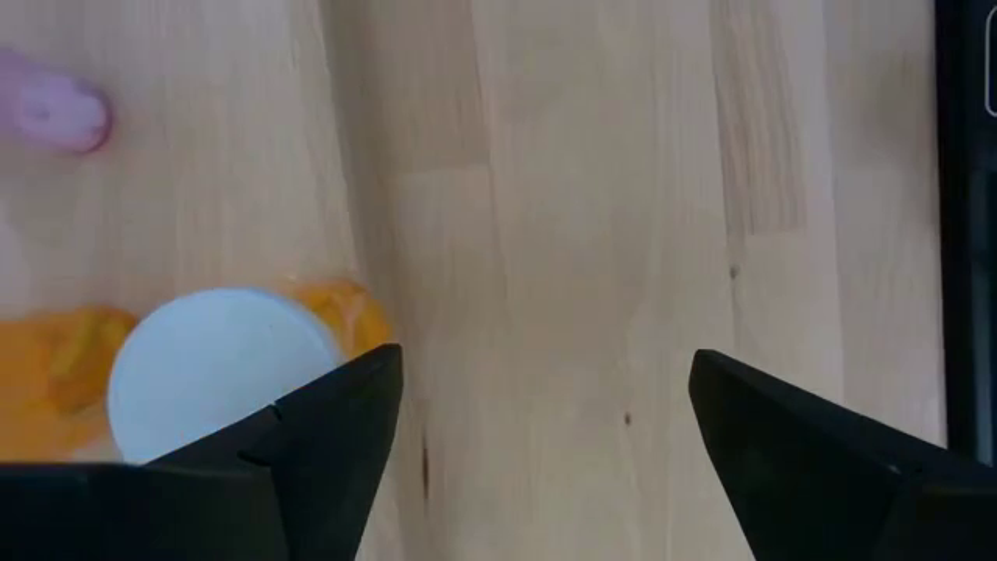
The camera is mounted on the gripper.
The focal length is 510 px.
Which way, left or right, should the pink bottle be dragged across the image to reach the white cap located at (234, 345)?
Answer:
Right.
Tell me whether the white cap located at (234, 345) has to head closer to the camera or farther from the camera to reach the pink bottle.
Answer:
Farther.
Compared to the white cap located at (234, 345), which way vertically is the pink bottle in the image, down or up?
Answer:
Up.
